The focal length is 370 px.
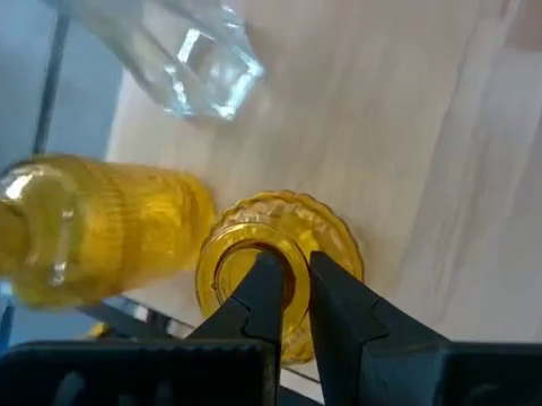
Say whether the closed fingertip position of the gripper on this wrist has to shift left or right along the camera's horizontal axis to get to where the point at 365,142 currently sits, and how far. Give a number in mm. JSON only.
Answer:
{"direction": "right", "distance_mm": 40}

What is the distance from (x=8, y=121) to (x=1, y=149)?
138 mm

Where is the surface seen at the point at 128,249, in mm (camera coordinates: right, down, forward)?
(-58, 19, 146)

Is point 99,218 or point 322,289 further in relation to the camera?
point 99,218

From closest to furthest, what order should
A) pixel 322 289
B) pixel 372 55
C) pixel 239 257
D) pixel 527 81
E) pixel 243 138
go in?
1. pixel 322 289
2. pixel 239 257
3. pixel 372 55
4. pixel 243 138
5. pixel 527 81

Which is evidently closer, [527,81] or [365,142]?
[365,142]

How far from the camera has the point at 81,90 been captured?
1528 mm

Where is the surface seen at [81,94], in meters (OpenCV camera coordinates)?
(-0.800, -0.461, 1.529)

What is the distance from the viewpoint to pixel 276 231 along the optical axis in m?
0.11

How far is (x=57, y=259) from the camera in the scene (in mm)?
129

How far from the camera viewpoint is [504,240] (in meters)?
0.29

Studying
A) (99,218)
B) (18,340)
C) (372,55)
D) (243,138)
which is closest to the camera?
(99,218)

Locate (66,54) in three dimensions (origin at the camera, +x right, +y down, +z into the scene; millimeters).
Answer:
(-885, -641, 1556)

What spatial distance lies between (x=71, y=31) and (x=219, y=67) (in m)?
1.70

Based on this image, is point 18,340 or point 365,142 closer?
point 365,142

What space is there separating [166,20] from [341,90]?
3.66 inches

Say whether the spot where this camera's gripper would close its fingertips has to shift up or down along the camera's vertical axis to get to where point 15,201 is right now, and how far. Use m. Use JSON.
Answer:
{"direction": "up", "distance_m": 0.021}

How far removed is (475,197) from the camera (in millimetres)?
302

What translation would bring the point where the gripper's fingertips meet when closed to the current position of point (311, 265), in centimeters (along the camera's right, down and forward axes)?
(0.2, -0.4, -1.5)

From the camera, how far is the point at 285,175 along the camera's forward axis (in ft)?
0.66

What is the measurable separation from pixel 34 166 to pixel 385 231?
0.16 metres

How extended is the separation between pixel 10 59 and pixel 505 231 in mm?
2079

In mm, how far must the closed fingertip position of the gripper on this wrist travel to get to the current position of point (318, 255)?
10

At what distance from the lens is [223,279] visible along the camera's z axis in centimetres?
11.2

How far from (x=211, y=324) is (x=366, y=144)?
0.15 meters

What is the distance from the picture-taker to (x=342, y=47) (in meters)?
0.19

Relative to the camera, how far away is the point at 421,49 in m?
0.18
